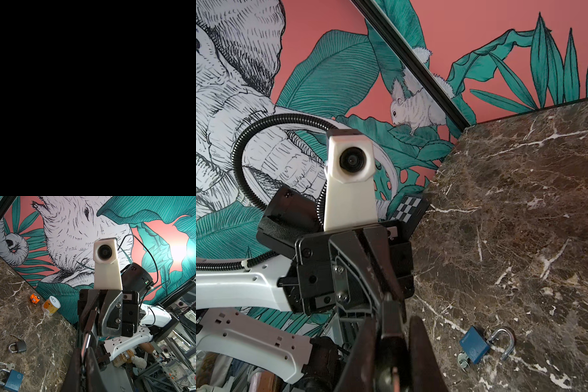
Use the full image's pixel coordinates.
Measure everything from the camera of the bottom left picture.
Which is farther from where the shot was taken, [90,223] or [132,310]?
[90,223]

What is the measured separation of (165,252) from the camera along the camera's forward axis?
68.7 centimetres

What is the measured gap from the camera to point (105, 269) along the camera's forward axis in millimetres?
189

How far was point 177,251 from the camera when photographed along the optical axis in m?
0.697

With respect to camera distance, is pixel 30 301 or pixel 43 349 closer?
pixel 43 349

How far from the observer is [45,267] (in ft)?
2.050

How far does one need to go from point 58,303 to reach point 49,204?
0.489 meters

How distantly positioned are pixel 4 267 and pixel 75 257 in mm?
366

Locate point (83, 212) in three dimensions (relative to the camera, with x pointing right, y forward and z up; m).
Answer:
(-0.082, 0.565, 0.404)

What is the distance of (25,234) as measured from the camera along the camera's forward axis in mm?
556

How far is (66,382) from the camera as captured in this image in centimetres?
6.0

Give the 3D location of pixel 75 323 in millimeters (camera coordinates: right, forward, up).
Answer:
(-166, 765, -191)

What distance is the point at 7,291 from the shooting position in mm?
406

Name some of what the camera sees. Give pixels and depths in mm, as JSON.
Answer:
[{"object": "thin bright strip", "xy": [86, 342], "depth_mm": 98}]

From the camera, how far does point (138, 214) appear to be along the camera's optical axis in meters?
0.601

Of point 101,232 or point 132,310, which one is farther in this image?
point 101,232

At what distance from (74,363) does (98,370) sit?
0.053ft

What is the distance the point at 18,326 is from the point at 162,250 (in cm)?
80.0
